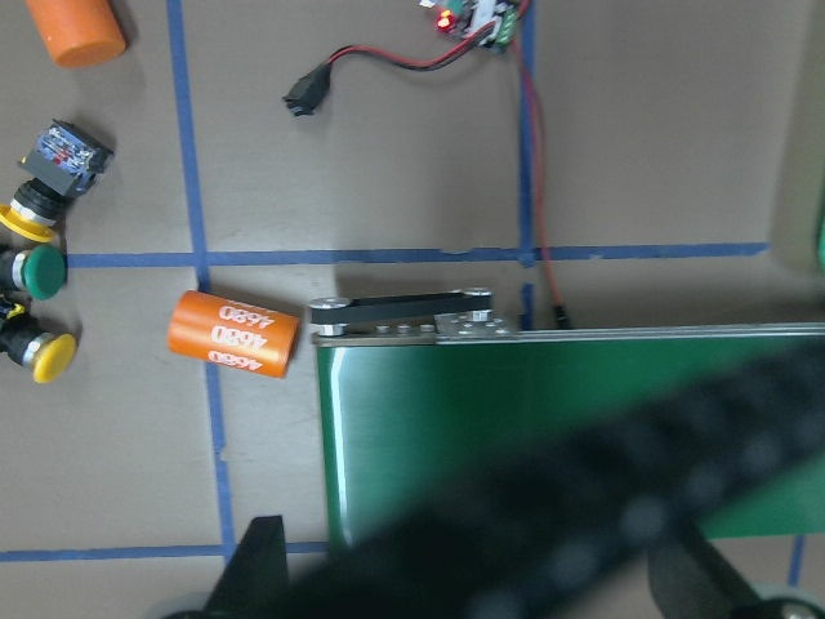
Question: move needed by the fingertips to reach the green button, gripper frame
In mm, please.
Answer: Approximately 272 mm left, 59 mm up and 259 mm forward.

Question: move needed by the fingertips to reach the orange cylinder @ (215, 329), gripper frame
In mm, please.
Answer: Approximately 150 mm left, 18 mm up and 248 mm forward.

